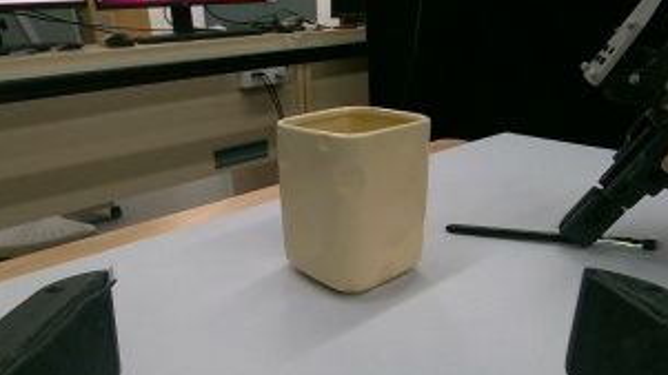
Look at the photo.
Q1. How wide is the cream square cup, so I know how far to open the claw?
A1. 9.7 cm

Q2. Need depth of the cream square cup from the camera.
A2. 27.5 cm

